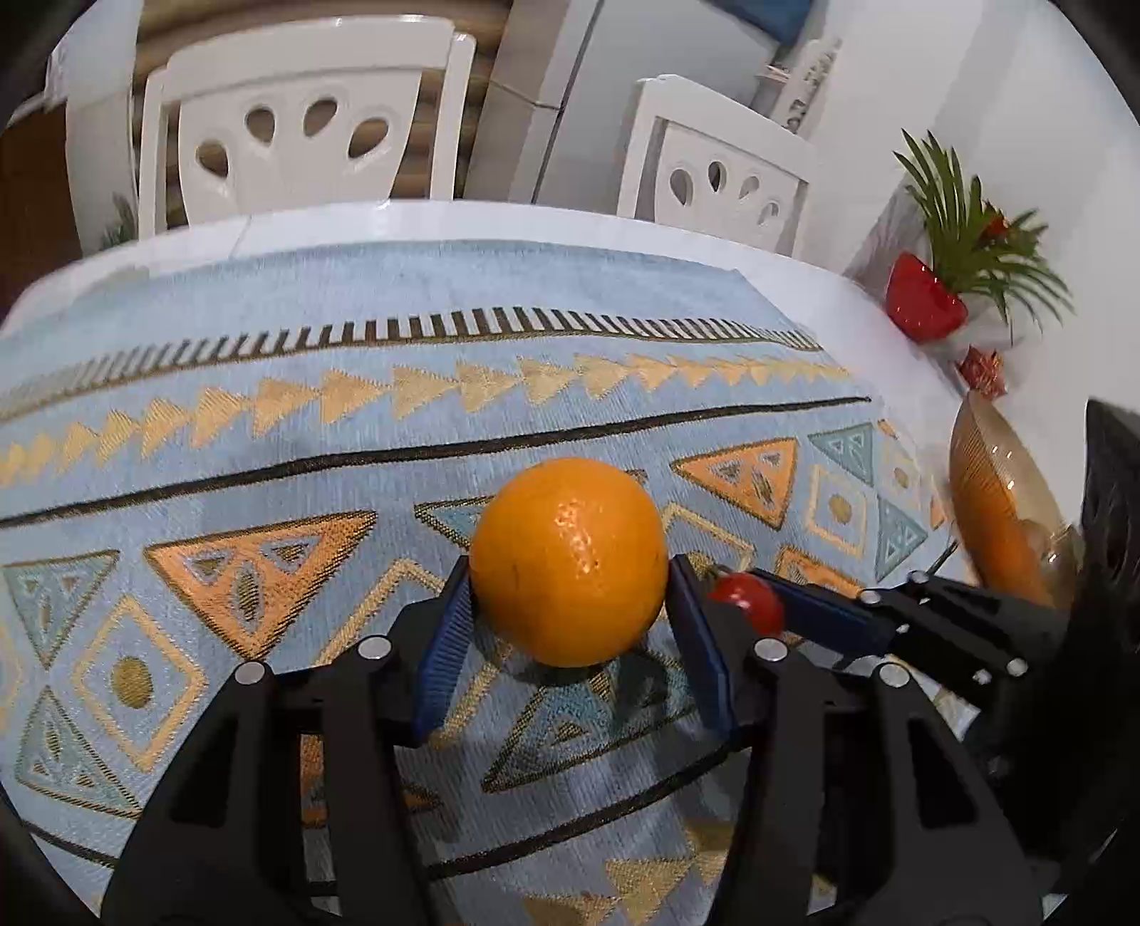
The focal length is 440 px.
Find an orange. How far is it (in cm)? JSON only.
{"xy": [571, 563], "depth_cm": 9.3}
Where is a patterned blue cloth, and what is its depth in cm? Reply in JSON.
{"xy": [286, 442], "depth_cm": 12.8}
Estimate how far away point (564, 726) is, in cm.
11.0
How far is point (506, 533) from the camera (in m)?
0.097
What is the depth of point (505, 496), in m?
0.105
